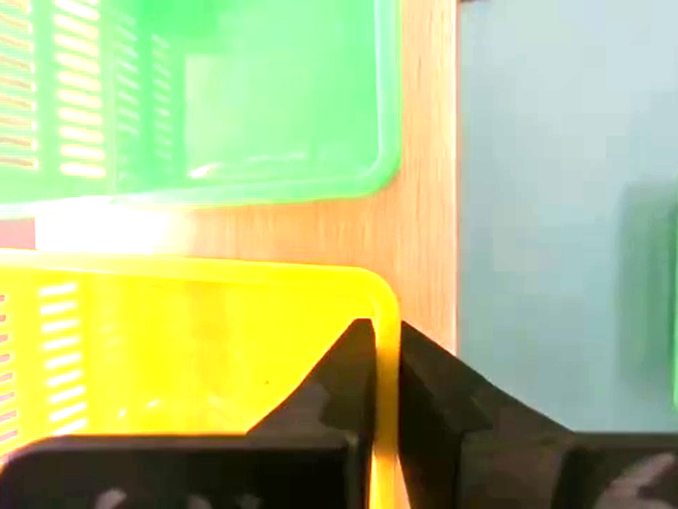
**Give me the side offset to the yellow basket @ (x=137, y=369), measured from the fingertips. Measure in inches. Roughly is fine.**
4 inches to the left

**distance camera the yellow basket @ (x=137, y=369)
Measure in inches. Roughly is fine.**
8 inches

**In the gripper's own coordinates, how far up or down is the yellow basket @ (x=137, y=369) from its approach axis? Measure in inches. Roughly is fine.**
2 inches down

